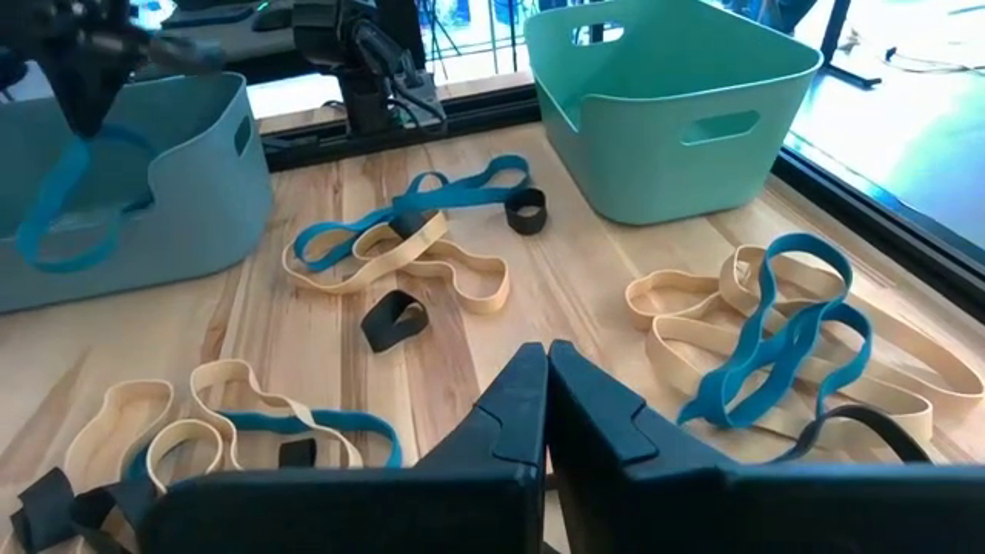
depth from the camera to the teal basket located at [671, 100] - 332 mm
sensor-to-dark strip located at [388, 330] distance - 342 mm
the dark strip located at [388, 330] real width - 33 mm
